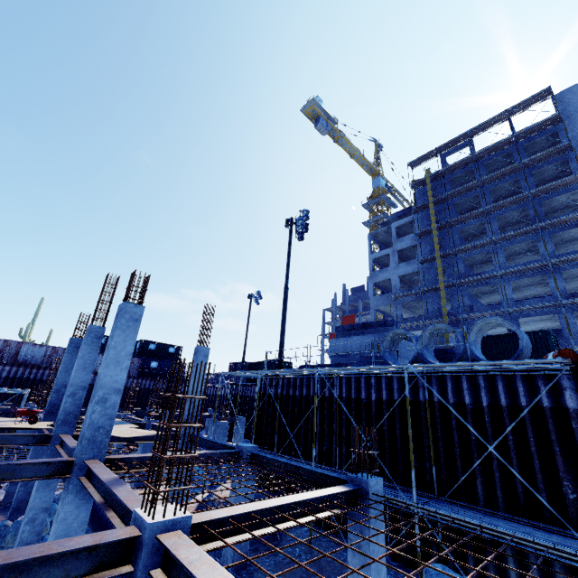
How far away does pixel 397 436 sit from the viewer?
10820 millimetres

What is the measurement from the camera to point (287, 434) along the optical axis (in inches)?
582

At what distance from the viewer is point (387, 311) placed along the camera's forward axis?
43438mm

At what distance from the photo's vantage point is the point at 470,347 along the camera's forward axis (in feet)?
34.3

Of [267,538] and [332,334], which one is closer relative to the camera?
[267,538]

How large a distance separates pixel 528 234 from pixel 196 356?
34721mm

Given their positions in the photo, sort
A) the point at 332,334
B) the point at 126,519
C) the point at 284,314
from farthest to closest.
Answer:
the point at 332,334 → the point at 284,314 → the point at 126,519

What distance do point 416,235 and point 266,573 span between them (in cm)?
4058

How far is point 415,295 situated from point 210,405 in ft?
111

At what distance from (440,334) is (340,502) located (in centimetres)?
845

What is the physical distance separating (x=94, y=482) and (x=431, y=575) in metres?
8.74

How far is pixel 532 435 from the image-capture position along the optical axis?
322 inches

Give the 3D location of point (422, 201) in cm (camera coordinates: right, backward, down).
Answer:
(1878, -4075, -1229)

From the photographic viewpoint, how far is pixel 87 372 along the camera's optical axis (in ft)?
38.3

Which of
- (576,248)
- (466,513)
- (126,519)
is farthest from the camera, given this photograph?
(576,248)

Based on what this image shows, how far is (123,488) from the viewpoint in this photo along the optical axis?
5387 mm

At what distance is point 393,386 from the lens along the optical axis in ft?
38.0

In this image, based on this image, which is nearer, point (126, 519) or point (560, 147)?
point (126, 519)

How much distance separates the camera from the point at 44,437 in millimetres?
10609

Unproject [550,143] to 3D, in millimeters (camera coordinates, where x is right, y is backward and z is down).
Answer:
(30081, -33250, -16781)

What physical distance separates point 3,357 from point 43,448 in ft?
75.4

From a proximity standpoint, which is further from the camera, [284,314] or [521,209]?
[521,209]

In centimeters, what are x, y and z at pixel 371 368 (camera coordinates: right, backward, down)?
(329, -1151, 318)
